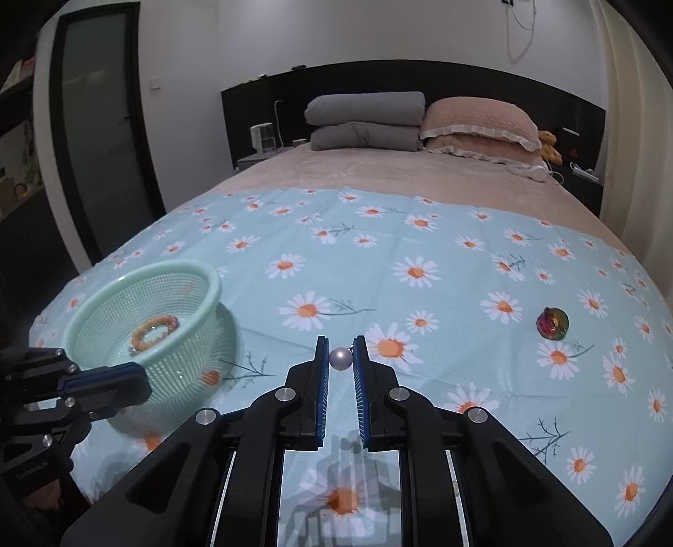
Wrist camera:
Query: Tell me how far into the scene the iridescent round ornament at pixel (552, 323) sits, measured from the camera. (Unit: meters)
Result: Roughly 0.217 m from the viewpoint.
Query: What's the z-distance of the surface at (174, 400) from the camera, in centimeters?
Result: Close to 19.6 cm.
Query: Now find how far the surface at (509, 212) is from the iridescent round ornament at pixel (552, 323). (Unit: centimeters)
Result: It's about 37.3 cm.
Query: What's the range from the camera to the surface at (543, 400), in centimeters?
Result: It's 16.7 cm away.
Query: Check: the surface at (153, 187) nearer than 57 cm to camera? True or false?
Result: False.
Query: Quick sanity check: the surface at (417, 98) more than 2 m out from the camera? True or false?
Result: False.
